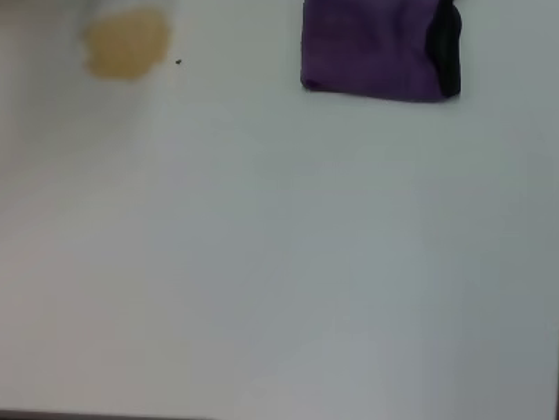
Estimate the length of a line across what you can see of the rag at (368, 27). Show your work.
Actual size: about 11.4 cm
Edge pixels: (302, 25), (459, 31)
Size in the image = sqrt((459 - 302)^2 + (31 - 25)^2) = 157 px
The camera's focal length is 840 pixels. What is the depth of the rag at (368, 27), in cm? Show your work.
Depth = focal length * actual size / size in the image = 840 * 11.4 / 157 = 61.0 cm
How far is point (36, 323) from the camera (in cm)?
49.9
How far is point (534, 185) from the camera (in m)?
0.552
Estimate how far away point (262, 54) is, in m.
0.602
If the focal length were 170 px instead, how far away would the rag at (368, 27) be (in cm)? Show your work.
Depth = focal length * actual size / size in the image = 170 * 11.4 / 157 = 12.3 cm
